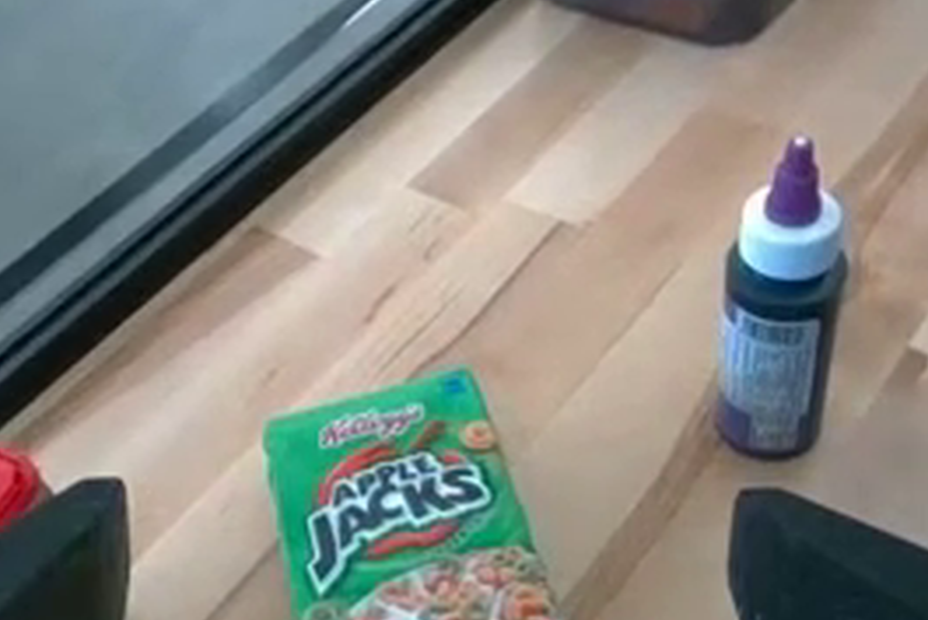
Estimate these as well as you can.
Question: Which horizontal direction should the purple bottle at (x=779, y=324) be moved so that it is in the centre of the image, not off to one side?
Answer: left

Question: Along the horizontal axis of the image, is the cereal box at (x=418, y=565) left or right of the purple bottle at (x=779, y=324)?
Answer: left

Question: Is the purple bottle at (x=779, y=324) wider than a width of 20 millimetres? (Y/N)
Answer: Y.

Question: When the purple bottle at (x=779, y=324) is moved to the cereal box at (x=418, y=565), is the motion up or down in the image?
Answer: down

